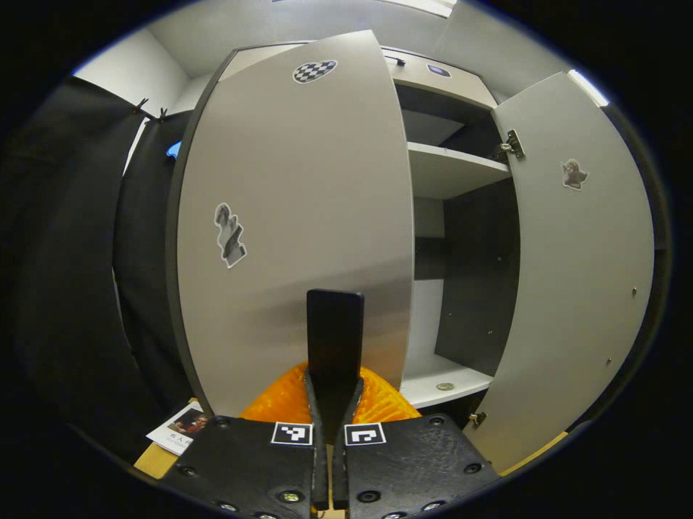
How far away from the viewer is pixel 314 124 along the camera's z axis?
19.5cm

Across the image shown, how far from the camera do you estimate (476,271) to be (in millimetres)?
409

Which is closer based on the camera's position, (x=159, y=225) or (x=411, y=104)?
(x=411, y=104)

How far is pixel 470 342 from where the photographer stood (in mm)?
401

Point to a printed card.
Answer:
(181, 429)

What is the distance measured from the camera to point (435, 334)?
1.787 ft

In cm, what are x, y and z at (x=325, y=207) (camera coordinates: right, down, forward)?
(-1.8, -5.3, 19.9)

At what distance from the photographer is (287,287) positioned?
0.20 m

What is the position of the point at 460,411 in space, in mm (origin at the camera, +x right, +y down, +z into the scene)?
(255, 369, 351)

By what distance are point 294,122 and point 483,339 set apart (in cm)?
48.7

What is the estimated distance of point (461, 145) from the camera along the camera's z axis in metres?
0.40

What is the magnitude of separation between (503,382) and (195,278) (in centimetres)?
47.7

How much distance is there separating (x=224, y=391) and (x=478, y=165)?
0.50m

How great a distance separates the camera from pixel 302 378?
4.58 inches

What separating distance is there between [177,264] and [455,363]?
1.835 feet

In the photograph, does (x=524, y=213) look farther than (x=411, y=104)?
No

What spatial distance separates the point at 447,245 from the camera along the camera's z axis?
520 millimetres
